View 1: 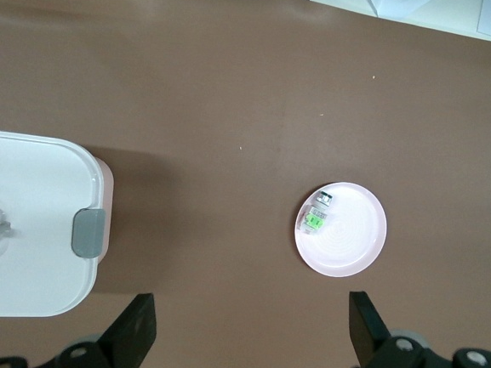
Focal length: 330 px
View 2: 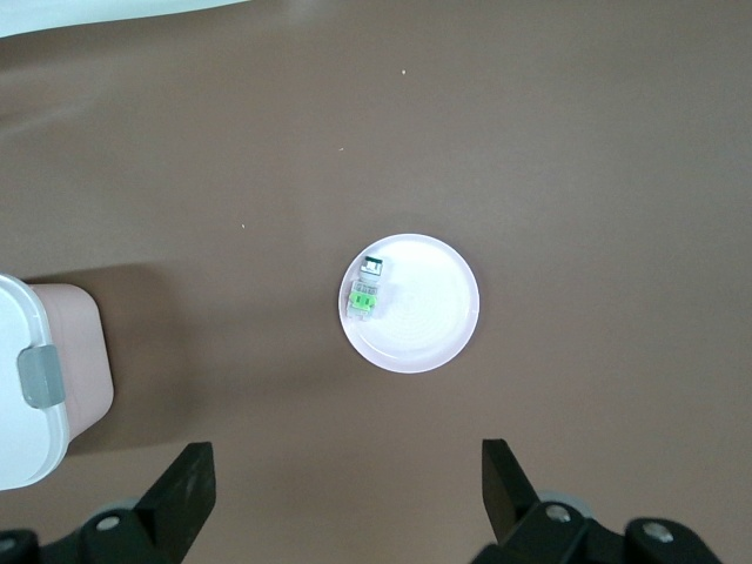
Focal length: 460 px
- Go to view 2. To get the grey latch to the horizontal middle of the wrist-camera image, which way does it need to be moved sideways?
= right
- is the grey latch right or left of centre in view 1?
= left
